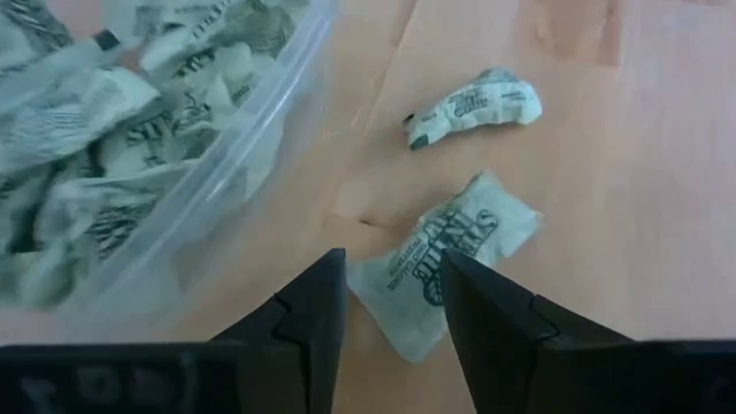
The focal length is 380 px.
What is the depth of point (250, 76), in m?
0.10
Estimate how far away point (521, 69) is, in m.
0.15
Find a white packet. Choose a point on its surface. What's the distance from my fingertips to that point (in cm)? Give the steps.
Where the fingertips would meet: at (401, 269), depth ≈ 10.9 cm
White packet: at (484, 223), depth ≈ 11.3 cm
Ahead = object depth - fingertip depth = 11.3 - 10.9 = 0.4 cm
Right of the fingertips ≈ 2.6 cm
Down from the fingertips ≈ -1.3 cm
Straight-line distance = √(ahead² + right² + down²) = √(0.4² + 2.6² + (-1.3)²) = 2.9 cm
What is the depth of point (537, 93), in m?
0.14
